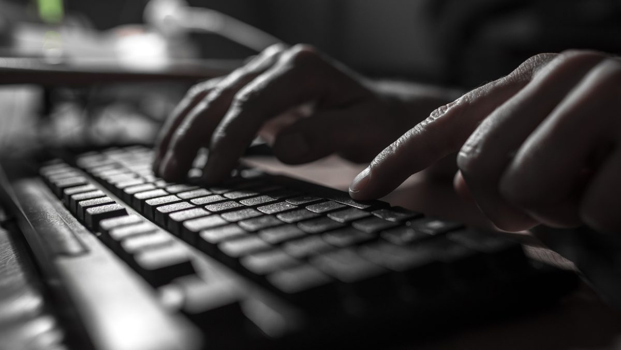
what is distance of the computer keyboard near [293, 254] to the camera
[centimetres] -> 32.4
